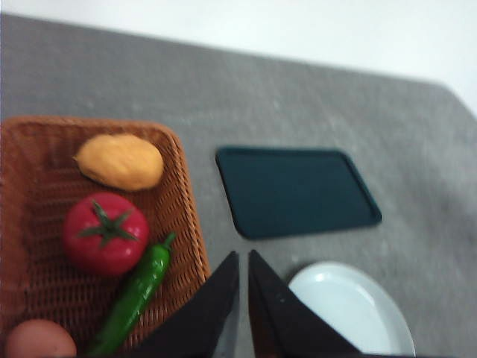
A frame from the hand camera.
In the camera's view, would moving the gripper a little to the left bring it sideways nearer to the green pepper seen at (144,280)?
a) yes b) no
a) yes
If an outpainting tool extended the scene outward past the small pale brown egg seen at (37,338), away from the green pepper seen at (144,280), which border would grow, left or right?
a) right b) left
b) left
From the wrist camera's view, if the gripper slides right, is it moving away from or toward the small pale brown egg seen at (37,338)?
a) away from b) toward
a) away from
